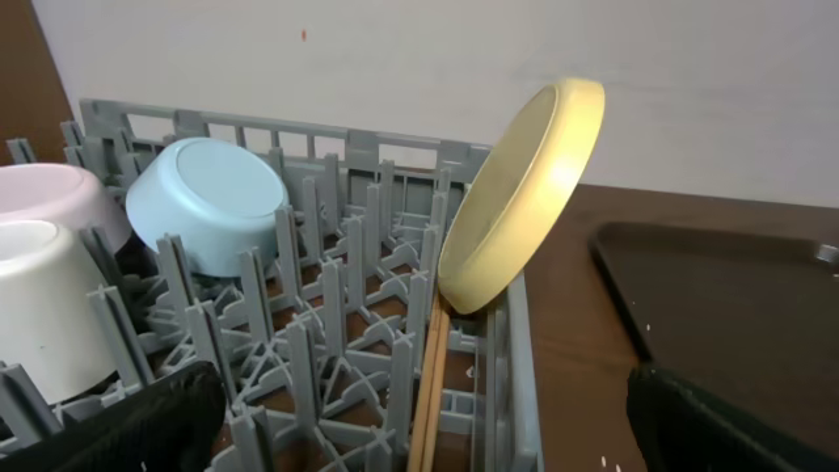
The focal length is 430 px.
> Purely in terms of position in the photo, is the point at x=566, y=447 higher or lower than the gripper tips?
Lower
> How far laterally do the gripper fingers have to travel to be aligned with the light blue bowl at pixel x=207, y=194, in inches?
Left: 6 in
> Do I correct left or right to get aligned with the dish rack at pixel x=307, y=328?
Left
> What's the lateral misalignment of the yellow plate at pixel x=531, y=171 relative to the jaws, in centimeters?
Right: 6 cm
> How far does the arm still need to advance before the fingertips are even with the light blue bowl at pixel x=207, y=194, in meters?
Approximately 0.22 m
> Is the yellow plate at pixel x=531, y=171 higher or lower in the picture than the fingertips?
Higher
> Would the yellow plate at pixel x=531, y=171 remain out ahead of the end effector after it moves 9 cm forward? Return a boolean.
True
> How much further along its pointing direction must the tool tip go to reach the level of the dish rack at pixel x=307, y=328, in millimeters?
Approximately 99 mm
